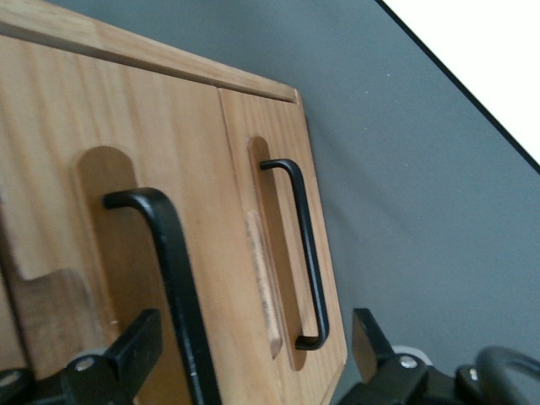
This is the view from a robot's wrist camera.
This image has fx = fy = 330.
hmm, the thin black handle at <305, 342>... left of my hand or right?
Easy: right.

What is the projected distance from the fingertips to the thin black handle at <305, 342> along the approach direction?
12.4 centimetres along the approach axis.

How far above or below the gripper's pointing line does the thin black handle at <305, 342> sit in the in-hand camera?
Jog 8.8 centimetres down.

